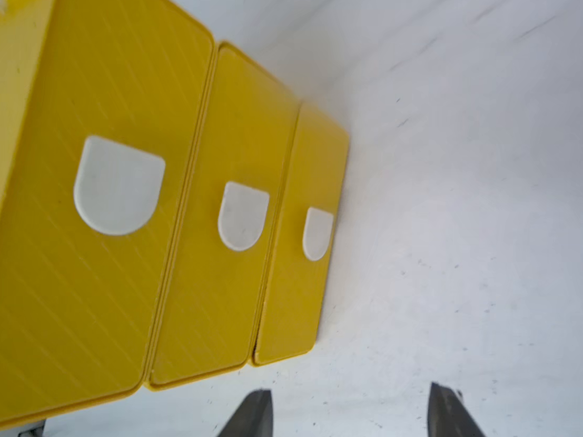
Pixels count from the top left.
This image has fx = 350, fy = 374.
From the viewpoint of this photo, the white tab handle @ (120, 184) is 17.8 centimetres away.
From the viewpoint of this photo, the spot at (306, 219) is 27.3 centimetres away.
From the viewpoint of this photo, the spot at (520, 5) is 24.1 centimetres away.
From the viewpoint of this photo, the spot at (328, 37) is 36.4 centimetres away.
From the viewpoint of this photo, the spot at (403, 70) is 29.9 centimetres away.
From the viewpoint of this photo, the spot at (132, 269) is 18.9 centimetres away.
